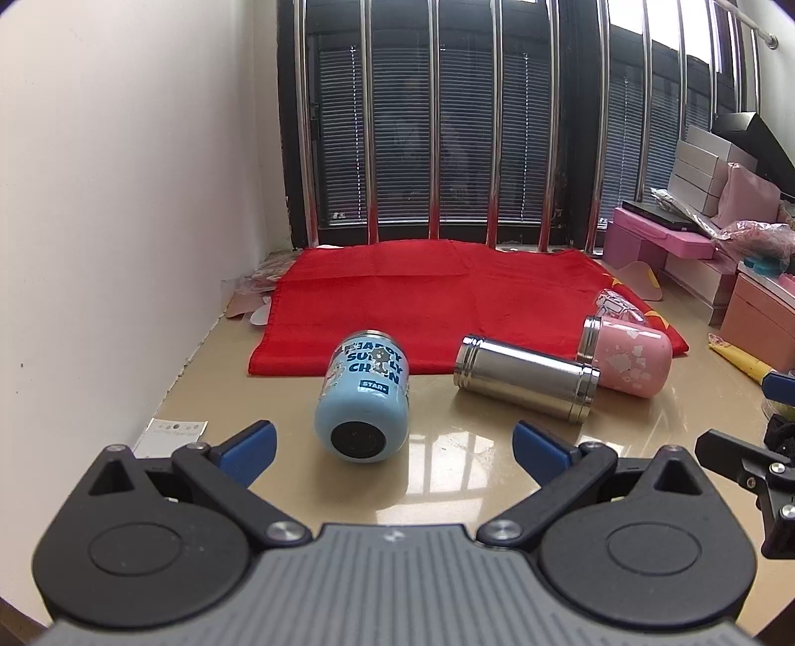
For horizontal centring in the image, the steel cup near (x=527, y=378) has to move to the left.
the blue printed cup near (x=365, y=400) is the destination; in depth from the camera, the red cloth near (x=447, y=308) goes closer
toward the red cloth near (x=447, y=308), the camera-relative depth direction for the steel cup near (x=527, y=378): farther
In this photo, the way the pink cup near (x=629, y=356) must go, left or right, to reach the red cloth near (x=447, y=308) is left.
